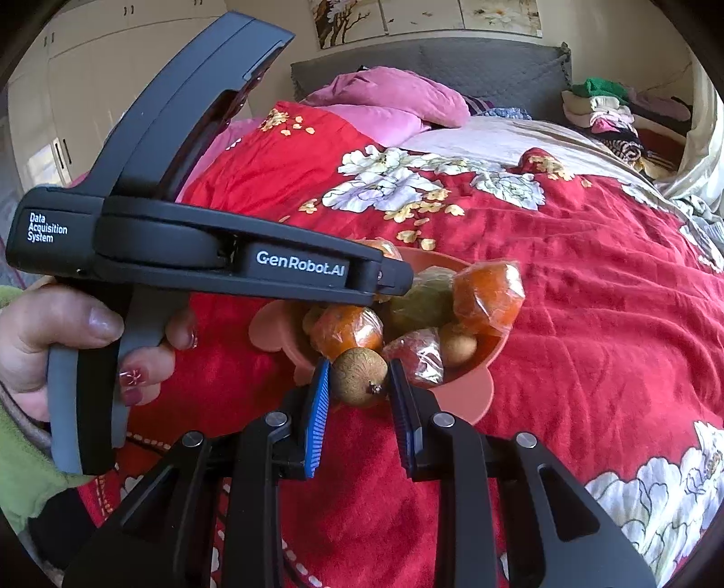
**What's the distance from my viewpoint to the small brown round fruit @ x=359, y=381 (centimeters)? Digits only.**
10.5

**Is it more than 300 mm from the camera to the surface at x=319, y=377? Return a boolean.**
False

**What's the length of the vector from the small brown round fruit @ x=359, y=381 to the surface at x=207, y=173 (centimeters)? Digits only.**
42.1

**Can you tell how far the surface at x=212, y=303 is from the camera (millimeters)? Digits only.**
233

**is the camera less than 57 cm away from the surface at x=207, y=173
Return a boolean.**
True

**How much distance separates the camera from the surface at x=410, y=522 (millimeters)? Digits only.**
91

